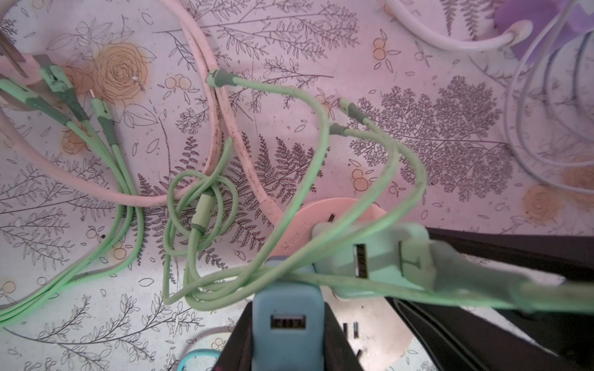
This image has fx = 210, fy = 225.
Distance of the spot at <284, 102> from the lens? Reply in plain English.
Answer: The estimated depth of the spot at <284, 102> from the camera is 15.6 cm.
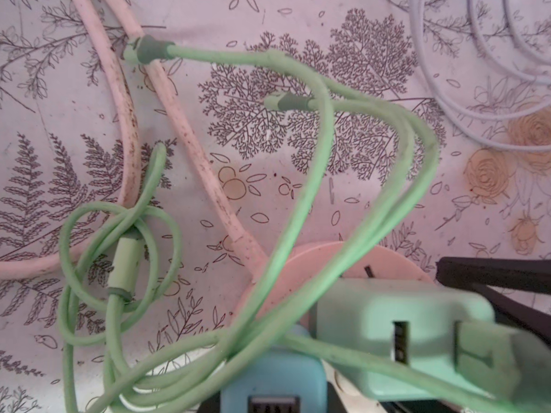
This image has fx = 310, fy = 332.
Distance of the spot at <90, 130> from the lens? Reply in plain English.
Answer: The estimated depth of the spot at <90, 130> from the camera is 14.0 cm.
